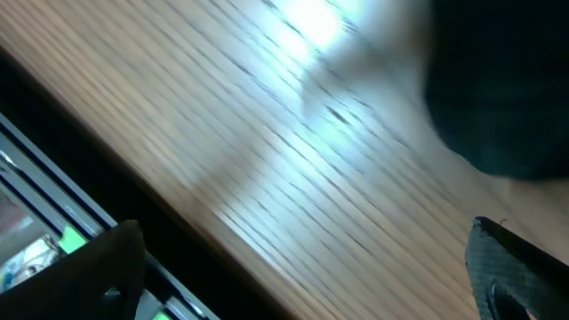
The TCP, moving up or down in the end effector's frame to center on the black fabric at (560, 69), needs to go 0.04 m up.
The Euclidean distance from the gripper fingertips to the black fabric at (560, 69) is 0.08 m.
